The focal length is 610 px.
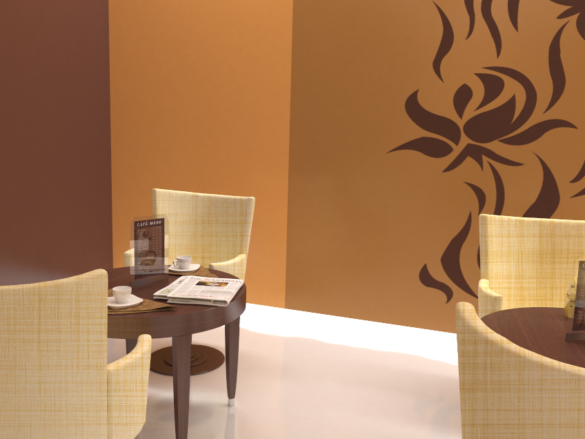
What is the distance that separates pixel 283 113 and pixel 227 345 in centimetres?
182

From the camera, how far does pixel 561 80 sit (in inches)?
142

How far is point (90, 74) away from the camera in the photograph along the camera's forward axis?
4.58 metres

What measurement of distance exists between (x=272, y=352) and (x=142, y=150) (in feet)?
6.30

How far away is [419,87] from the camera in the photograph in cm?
392

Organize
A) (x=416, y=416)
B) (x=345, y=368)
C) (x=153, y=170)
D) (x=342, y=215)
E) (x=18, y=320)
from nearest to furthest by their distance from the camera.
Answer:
(x=18, y=320) → (x=416, y=416) → (x=345, y=368) → (x=342, y=215) → (x=153, y=170)

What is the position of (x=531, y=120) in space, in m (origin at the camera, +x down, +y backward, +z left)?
(-0.61, -3.69, -1.46)

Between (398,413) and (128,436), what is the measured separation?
1.52 meters

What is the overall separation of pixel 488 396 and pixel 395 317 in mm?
2736

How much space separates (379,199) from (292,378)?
1.33m

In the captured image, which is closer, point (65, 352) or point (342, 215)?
point (65, 352)

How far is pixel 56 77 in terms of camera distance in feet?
14.0

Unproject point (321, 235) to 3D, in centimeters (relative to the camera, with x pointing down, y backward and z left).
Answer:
(11, -432, -20)

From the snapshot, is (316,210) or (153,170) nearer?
(316,210)

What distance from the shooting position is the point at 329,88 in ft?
13.6

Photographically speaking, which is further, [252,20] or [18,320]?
[252,20]

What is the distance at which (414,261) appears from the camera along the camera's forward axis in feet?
13.4

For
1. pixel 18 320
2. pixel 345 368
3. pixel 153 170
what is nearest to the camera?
pixel 18 320

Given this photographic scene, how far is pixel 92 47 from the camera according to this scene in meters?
4.57

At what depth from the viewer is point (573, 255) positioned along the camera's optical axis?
327 cm

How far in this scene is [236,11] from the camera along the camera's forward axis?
4310 mm

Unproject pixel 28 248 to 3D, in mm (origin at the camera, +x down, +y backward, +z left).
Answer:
(196, -4163, 1768)

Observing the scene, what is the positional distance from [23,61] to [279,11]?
67.1 inches
